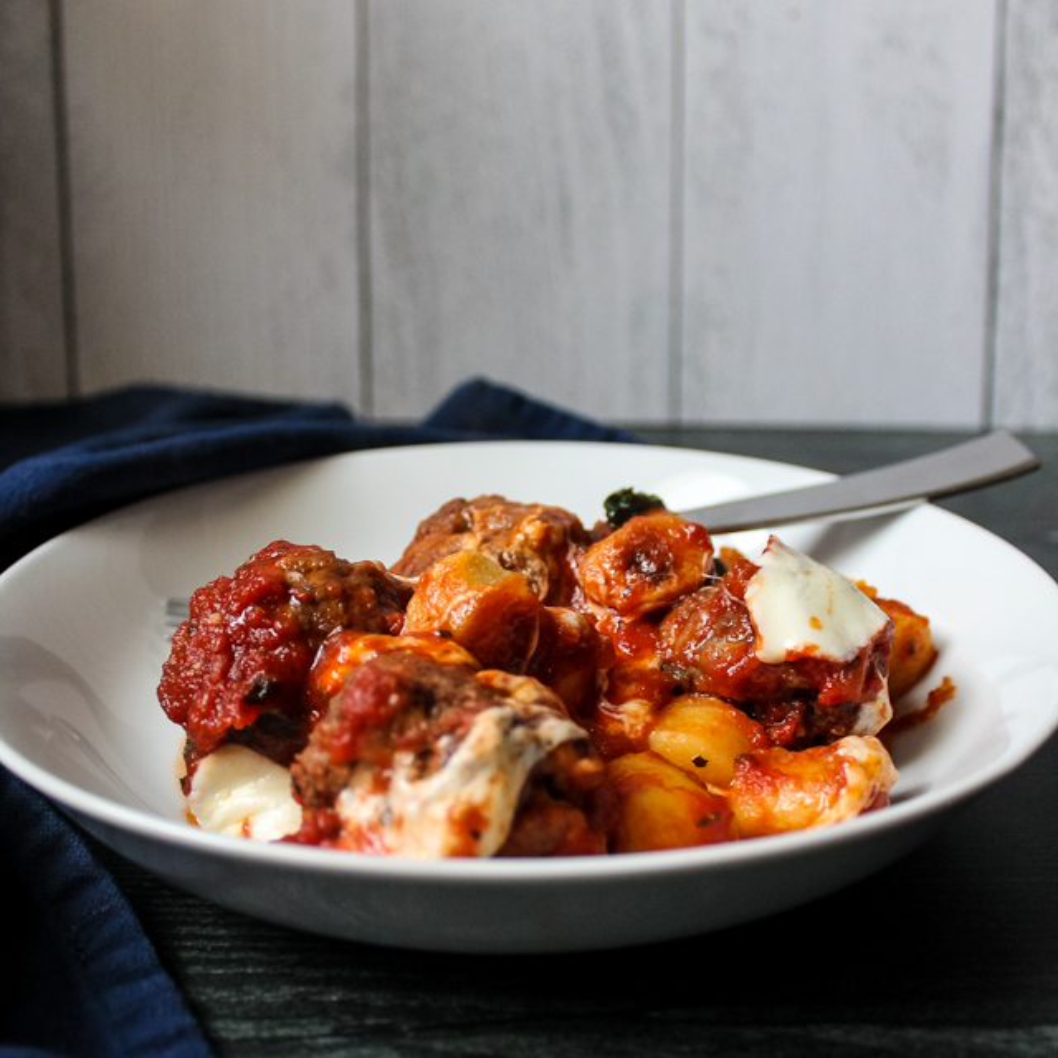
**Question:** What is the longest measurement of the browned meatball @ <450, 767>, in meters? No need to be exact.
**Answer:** Approx. 0.05 meters.

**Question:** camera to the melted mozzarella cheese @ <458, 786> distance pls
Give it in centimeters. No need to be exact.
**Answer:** Approx. 30 centimeters.

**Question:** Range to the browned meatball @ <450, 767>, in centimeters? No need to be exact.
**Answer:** Approx. 30 centimeters.

